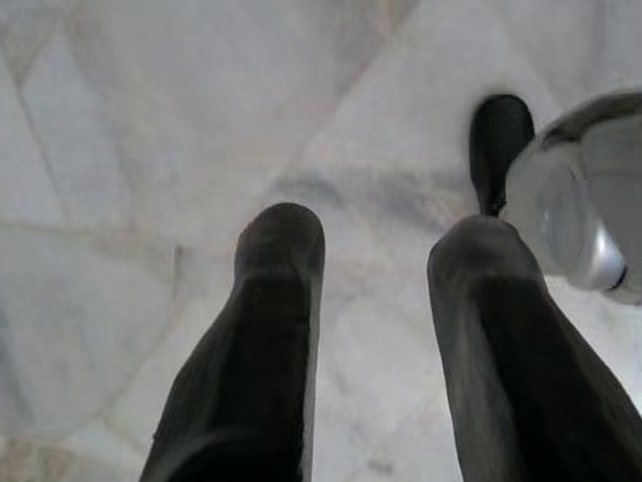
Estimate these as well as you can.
Quick one: depth of pixel (405, 15)? approximately 572 mm
How far does the camera sit from pixel (83, 200)? approximately 694 mm
What distance separates pixel (121, 139) from the camera? approximately 665 mm
Is pixel (338, 452) more distant from the camera than 400 mm? Write 1 for yes and 0 for no. 1
Is the gap between the camera and pixel (115, 246) smaller than 400 mm? Write 1 for yes and 0 for no. 0
What's the camera's distance to pixel (67, 184)? approximately 693 mm
